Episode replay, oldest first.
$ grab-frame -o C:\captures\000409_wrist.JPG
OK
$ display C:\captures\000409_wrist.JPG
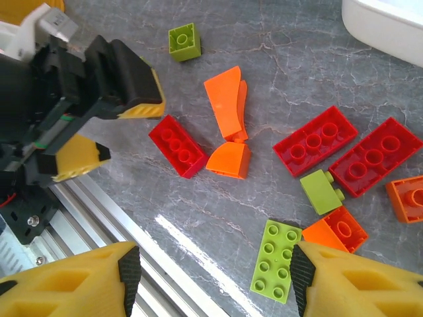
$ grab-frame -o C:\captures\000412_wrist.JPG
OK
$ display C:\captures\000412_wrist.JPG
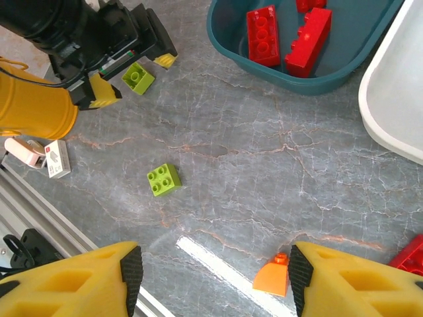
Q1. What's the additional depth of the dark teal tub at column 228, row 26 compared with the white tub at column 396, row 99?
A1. 2.1 inches

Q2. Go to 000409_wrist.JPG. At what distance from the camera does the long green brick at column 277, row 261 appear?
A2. 8.7 inches

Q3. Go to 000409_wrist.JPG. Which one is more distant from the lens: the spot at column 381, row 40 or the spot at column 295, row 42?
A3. the spot at column 295, row 42

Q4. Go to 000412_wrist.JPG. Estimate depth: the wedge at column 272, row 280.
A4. 9.6 inches

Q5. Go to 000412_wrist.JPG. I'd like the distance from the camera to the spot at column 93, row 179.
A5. 15.2 inches

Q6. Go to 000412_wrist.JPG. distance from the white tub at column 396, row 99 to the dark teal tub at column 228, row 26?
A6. 7.7 inches

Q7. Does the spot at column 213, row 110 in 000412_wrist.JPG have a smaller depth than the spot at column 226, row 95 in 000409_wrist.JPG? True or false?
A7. false

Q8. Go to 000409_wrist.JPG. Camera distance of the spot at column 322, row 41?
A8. 10.2 inches

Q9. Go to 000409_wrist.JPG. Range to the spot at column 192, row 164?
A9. 10.0 inches

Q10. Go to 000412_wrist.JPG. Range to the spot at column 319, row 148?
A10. 10.8 inches

